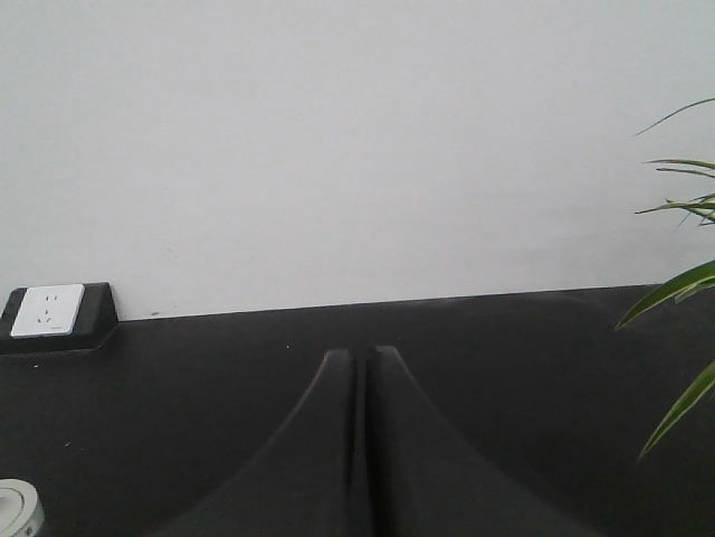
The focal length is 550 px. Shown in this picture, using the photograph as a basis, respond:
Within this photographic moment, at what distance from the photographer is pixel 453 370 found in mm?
715

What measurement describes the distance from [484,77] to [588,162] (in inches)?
8.39

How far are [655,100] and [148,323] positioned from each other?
846mm

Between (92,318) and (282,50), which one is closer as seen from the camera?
(282,50)

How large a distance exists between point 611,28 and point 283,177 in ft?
1.670

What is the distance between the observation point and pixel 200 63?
2.524 feet

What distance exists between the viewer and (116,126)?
2.621 ft

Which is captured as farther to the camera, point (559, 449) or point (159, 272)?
point (159, 272)

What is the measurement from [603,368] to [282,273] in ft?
1.600

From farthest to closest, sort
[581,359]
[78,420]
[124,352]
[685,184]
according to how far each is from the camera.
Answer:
1. [685,184]
2. [124,352]
3. [581,359]
4. [78,420]

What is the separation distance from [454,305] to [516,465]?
36.6 centimetres

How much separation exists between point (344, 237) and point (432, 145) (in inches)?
7.77

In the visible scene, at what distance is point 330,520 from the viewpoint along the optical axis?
0.062 m

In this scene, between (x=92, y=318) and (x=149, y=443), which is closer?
(x=149, y=443)

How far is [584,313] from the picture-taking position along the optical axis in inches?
33.41

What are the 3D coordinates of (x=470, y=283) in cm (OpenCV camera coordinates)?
(18.8, 5.3, 92.2)

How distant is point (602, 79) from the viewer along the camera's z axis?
2.625ft

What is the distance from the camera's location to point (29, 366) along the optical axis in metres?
0.784

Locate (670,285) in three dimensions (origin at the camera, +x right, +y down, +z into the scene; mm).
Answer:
(306, 33, 546)

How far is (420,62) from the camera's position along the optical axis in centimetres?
78.0

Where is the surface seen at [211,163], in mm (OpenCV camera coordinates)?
(-218, -132, 825)

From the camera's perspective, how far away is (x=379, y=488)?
3.15 inches

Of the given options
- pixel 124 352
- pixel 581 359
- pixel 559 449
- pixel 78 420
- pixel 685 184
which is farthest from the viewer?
pixel 685 184
